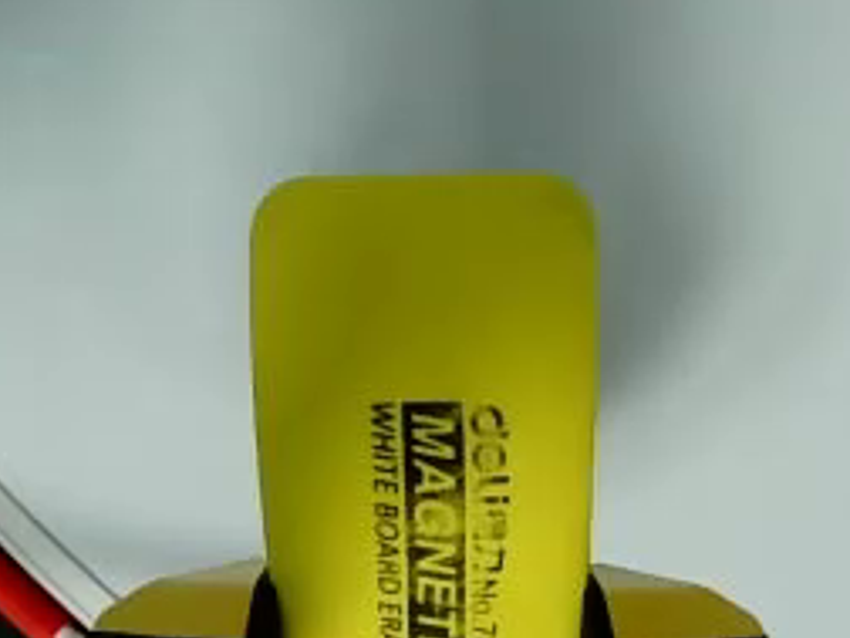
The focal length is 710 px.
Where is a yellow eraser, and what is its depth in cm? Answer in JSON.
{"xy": [423, 302], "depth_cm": 9.1}
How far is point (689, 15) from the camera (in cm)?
16.7
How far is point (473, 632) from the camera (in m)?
0.088
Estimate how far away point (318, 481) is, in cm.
8.9
